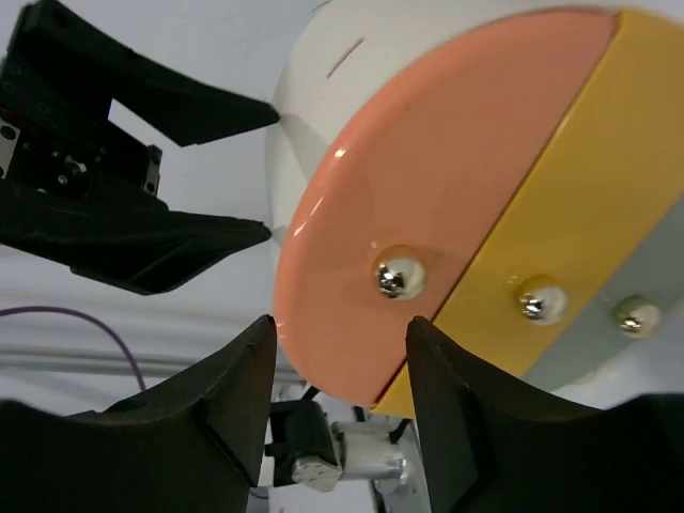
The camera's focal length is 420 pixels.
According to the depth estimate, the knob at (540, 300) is 198 millimeters from the camera.
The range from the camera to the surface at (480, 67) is 143 millimeters.
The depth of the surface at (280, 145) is 235 millimeters.
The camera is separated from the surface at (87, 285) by 759 millimeters.
